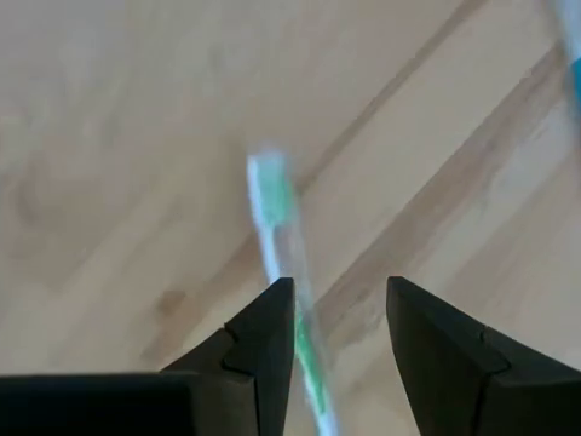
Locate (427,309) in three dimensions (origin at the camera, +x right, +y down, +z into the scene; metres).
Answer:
(0.029, 0.019, 0.082)

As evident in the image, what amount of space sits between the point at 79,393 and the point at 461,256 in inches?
7.70

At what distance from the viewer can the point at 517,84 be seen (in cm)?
18.6

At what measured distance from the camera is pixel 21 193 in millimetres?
168

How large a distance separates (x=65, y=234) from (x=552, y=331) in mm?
257

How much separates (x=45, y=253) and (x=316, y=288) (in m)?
0.123

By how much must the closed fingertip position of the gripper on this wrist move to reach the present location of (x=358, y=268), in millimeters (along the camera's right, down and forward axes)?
(21, 5, 85)

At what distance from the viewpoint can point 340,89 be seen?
0.176m

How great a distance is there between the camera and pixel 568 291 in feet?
0.694

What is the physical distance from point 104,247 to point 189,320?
0.051 meters

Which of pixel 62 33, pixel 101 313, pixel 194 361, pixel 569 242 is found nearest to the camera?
pixel 194 361

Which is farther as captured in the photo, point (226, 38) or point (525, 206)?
point (525, 206)

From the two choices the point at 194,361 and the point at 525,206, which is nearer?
the point at 194,361

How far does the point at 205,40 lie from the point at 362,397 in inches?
7.53

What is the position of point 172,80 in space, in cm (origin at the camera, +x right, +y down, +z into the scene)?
(-5.0, -5.8, 16.7)

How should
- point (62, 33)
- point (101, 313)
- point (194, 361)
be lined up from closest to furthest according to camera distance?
point (194, 361) → point (62, 33) → point (101, 313)

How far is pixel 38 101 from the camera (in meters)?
0.162

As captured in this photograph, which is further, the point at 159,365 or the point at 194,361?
the point at 159,365

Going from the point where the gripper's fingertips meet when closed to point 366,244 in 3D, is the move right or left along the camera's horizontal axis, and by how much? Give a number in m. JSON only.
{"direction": "right", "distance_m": 0.024}

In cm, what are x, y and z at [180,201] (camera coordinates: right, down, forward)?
(-4.9, -0.7, 17.7)

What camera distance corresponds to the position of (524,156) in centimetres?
19.3

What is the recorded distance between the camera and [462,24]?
0.177 metres

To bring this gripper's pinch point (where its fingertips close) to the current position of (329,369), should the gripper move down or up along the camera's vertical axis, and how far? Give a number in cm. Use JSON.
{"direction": "down", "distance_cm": 5.9}

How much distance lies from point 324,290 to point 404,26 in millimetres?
128

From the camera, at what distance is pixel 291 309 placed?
9.0 cm

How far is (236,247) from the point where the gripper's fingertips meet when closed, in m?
0.085

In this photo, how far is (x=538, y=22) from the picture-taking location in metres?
0.181
